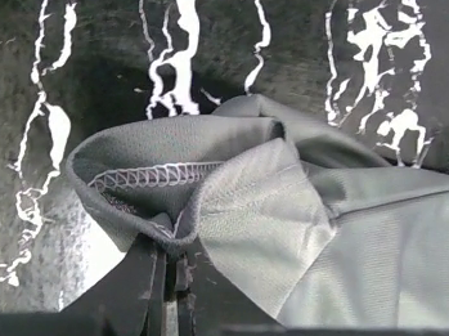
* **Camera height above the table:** 8.8 in.
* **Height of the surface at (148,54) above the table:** 0.0 in.
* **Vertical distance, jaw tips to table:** 3.5 in.
